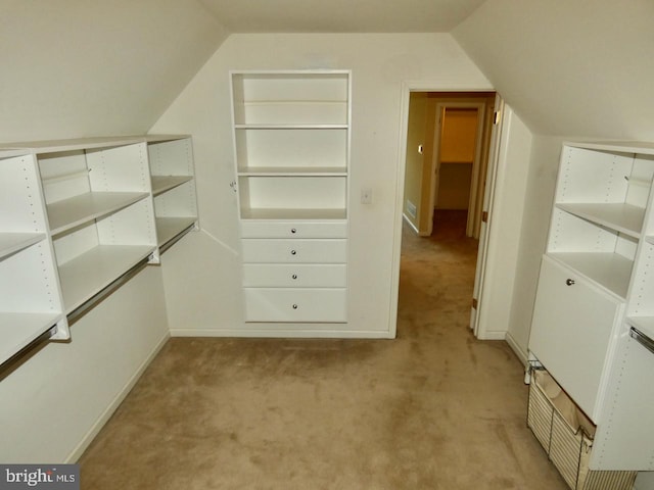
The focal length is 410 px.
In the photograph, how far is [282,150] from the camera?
10.1ft

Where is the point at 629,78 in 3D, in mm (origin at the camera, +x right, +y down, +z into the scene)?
(1166, -643, 1571)

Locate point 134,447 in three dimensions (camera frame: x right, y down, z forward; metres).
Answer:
(-1.06, 1.12, 2.25)

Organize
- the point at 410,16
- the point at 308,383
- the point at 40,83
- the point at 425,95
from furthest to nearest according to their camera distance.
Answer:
the point at 425,95, the point at 308,383, the point at 410,16, the point at 40,83

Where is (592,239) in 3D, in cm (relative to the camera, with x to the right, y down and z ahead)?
(142, -3, 218)

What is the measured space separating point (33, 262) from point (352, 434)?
71.6 inches

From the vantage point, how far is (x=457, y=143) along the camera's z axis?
8578 mm

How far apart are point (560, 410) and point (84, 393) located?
8.47 ft

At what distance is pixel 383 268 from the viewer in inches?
128

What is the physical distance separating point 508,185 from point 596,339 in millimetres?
1561

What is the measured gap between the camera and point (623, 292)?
166cm

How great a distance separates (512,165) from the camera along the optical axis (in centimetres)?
300

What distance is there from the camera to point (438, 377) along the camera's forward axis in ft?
9.52

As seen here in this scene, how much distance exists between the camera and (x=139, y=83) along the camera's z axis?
2.24m

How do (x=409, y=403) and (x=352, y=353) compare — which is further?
(x=352, y=353)

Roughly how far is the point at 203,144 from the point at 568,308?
8.32 ft

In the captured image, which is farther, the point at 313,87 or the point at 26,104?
the point at 313,87

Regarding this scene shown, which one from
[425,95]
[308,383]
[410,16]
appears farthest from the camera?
[425,95]

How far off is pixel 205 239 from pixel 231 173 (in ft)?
1.87

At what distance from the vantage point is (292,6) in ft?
7.22

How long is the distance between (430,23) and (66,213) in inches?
91.2

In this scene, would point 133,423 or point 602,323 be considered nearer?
point 602,323

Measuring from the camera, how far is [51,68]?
153cm
